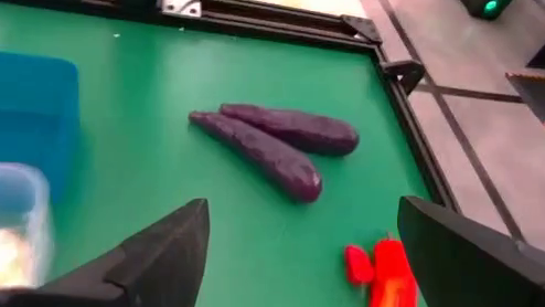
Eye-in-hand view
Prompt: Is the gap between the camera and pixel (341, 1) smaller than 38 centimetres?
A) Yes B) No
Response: B

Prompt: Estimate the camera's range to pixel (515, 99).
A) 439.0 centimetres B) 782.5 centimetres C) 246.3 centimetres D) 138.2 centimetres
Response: C

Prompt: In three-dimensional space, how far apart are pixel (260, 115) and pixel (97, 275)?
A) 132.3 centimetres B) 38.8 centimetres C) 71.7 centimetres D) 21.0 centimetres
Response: B

